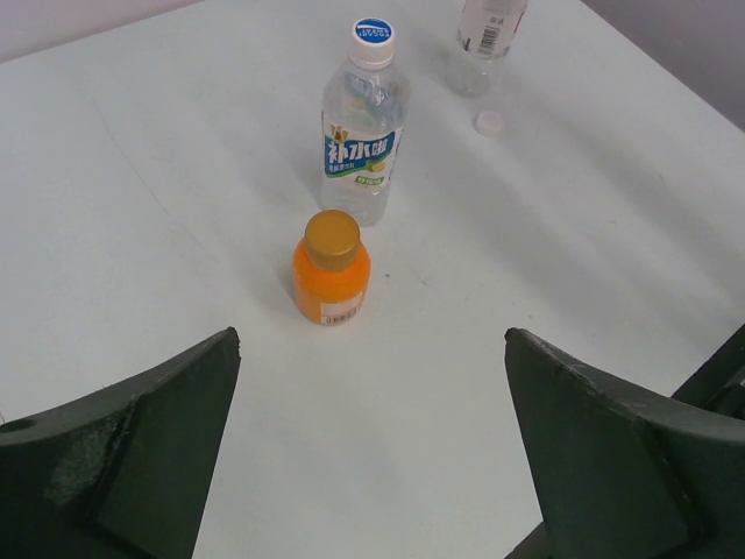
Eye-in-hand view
With pixel x growing to the right, is the x of the orange bottle at column 330, row 261 minus the x of the small white cap at column 490, row 122 negative or positive?
=> Negative
With fake shallow focus locked on the nearest part of the scene, which of the small white cap at column 490, row 122 or the orange bottle at column 330, row 261 would look softer?
=> The small white cap
To bring the orange bottle at column 330, row 261 into the middle of the view after focusing on the small white cap at column 490, row 122, should I tell the operator to pan left or right?
=> Left
